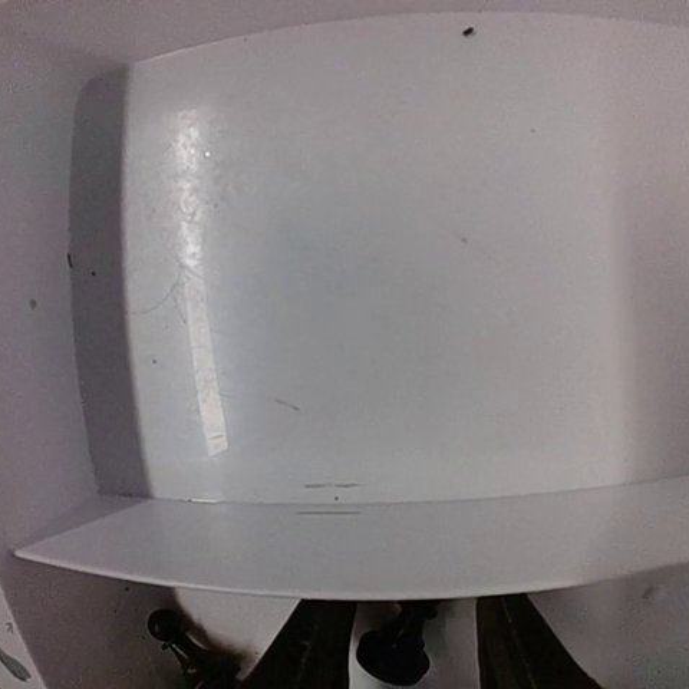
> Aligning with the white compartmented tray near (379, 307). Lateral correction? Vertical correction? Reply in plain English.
Shift it 0.6 centimetres left and 5.5 centimetres up.
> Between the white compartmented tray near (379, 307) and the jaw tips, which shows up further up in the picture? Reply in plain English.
The white compartmented tray near (379, 307) is further up in the picture.
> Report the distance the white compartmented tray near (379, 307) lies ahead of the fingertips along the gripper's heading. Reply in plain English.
The white compartmented tray near (379, 307): 2.1 centimetres.
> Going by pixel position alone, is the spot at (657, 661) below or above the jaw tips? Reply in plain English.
The spot at (657, 661) appears below the jaw tips in the photo.
